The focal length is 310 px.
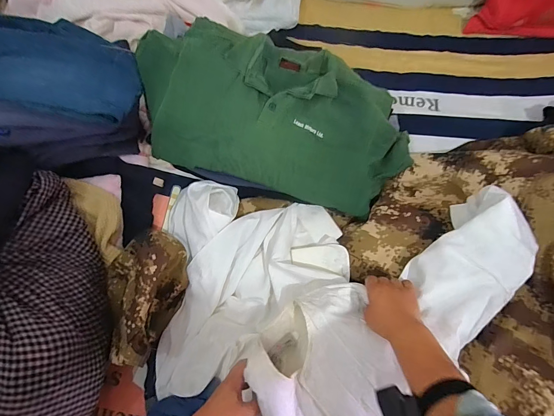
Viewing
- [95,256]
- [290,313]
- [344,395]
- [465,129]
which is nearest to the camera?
[344,395]

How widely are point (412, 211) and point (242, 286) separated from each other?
1.343 ft

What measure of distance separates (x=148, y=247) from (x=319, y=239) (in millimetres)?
374

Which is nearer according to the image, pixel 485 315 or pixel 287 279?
pixel 485 315

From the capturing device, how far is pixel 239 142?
2.223 ft

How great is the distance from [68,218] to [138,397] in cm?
44.7

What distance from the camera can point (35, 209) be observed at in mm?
631

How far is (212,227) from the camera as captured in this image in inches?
27.93

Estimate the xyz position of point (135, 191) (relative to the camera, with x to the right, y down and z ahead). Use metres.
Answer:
(-0.357, -0.043, 0.774)

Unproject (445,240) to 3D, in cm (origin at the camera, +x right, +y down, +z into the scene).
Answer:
(31.6, 6.0, 57.3)

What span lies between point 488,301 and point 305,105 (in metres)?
0.530

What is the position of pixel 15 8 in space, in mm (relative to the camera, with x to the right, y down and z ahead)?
(-739, -564, 868)

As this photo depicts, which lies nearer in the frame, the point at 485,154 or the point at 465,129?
the point at 485,154

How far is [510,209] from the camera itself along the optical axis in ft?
1.807

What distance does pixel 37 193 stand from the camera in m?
0.624

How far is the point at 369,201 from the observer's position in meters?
0.693

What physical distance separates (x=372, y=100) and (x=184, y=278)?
0.626 m

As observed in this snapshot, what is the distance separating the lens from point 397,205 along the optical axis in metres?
0.685

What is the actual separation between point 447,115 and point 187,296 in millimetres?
855

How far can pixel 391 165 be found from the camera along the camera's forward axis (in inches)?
30.24

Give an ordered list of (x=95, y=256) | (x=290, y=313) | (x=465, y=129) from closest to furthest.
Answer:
(x=290, y=313), (x=95, y=256), (x=465, y=129)

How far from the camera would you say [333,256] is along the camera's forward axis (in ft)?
2.164

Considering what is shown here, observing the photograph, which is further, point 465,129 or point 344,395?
point 465,129
